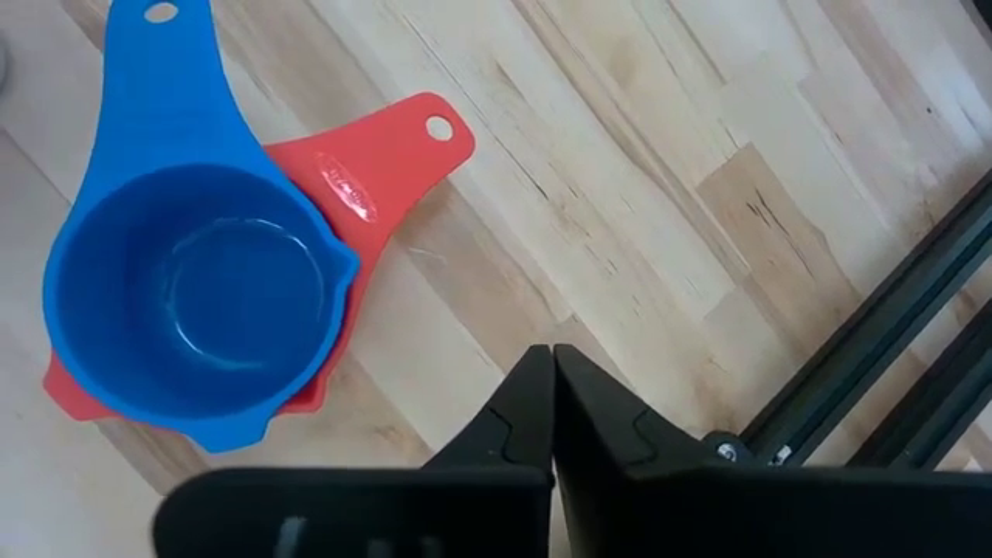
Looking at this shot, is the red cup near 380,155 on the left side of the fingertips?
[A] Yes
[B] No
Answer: [A] Yes
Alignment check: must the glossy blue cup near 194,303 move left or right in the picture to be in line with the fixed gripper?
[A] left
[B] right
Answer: [B] right
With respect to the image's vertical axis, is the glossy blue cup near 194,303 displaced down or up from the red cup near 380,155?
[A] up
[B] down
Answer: [B] down
